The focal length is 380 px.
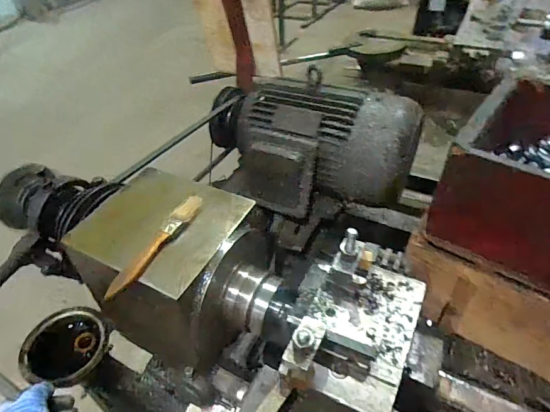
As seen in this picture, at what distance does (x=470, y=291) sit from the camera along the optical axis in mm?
562

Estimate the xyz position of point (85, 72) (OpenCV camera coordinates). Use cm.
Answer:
(-85.6, -60.4, 167.3)

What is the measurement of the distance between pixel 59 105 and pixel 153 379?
1.374 m

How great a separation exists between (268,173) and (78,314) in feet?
1.301

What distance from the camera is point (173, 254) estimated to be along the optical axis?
40.4 cm

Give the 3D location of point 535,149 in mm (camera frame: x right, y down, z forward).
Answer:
(376, -83, 591)

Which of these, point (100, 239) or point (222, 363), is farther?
point (222, 363)

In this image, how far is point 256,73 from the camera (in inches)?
36.27

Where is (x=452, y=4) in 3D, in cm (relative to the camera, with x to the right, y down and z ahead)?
(106.5, -122.4, 242.1)

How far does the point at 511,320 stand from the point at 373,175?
0.272m

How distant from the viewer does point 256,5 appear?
2.635 feet

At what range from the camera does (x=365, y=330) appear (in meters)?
0.439

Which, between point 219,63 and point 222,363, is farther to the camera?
point 219,63

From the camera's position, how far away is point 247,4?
805 millimetres

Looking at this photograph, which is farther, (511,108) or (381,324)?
(511,108)

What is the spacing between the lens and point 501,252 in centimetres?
51.1

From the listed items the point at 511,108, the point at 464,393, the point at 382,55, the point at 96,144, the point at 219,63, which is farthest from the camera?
the point at 96,144

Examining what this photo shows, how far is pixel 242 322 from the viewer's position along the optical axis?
0.413m

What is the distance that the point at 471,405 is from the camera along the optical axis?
1.484 ft

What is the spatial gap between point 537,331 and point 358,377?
294mm

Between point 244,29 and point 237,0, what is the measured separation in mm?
61

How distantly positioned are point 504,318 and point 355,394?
0.948ft

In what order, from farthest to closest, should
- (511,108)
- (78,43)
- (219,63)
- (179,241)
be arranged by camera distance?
1. (78,43)
2. (219,63)
3. (511,108)
4. (179,241)
